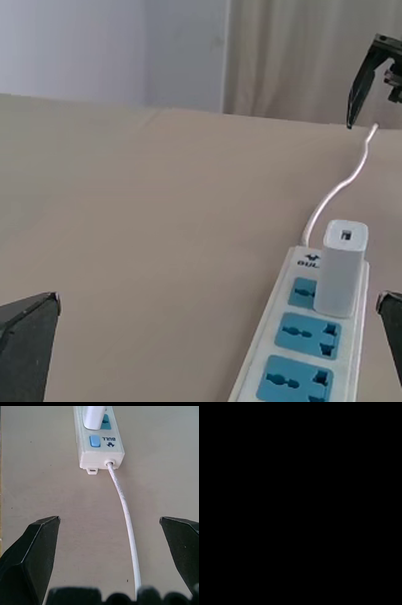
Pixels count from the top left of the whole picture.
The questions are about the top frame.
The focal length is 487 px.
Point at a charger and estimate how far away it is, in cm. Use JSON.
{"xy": [342, 267], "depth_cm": 27.1}
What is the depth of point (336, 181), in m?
0.561
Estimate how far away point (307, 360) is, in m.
0.257
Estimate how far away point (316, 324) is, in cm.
28.0
